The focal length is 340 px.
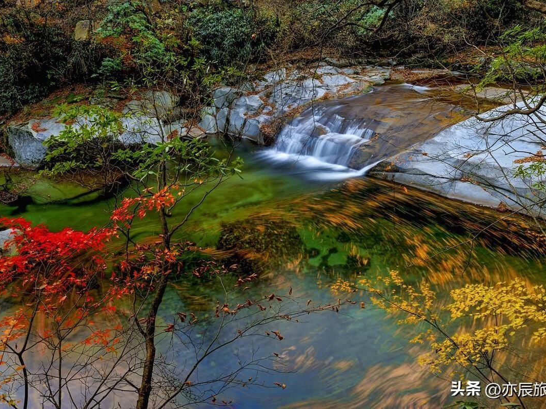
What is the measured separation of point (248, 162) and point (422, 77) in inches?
283

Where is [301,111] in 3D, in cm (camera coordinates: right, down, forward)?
(99, -328, 1182)

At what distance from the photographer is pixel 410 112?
9545mm

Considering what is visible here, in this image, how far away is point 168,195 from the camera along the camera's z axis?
12.2 feet

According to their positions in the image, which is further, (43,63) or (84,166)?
(43,63)

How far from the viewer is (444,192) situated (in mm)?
7713

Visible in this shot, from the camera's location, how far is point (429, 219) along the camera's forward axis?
6906 millimetres

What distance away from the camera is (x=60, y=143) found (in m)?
11.0

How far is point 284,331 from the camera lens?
472 centimetres

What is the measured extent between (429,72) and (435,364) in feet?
38.4

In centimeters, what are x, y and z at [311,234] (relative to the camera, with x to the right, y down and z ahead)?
(74, 59, 653)

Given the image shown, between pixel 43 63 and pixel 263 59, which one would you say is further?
pixel 263 59

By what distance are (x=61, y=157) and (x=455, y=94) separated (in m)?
12.0

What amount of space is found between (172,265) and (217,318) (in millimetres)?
1339

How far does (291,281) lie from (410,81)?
1014cm

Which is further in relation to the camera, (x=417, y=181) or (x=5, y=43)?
(x=5, y=43)

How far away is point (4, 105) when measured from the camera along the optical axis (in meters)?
12.1

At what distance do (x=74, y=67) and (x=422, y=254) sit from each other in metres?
13.9

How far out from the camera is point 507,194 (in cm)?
729

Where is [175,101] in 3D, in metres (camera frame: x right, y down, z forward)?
(-1.59, -1.67, 5.42)

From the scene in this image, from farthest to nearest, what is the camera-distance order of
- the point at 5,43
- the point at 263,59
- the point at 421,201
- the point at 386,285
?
the point at 263,59 → the point at 5,43 → the point at 421,201 → the point at 386,285

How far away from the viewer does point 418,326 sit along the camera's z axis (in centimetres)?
464

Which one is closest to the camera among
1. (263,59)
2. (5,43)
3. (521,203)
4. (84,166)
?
(521,203)
